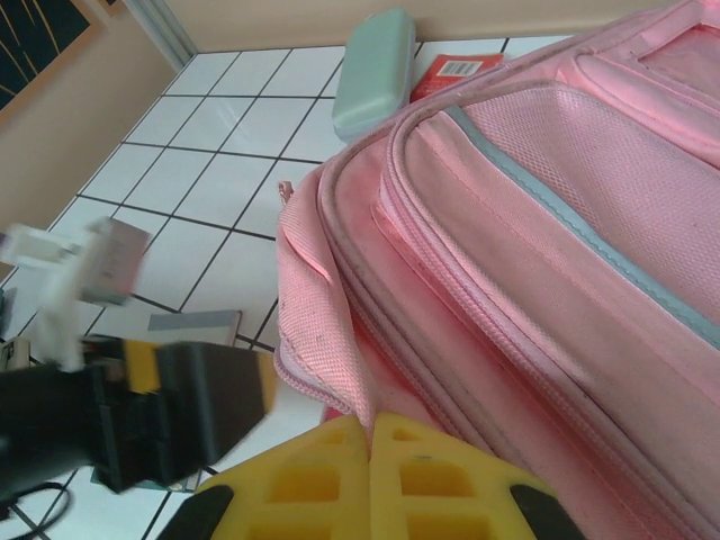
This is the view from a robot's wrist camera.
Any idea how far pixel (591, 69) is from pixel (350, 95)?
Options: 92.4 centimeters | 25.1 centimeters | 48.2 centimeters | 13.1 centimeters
25.1 centimeters
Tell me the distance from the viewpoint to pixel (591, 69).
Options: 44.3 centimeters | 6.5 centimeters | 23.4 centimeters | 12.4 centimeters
23.4 centimeters
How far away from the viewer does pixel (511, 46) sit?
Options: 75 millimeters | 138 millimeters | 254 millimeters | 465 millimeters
465 millimeters
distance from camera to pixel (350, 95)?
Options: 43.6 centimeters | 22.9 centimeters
43.6 centimeters
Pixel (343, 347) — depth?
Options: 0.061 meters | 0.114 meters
0.114 meters
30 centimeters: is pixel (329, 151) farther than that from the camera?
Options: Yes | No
Yes
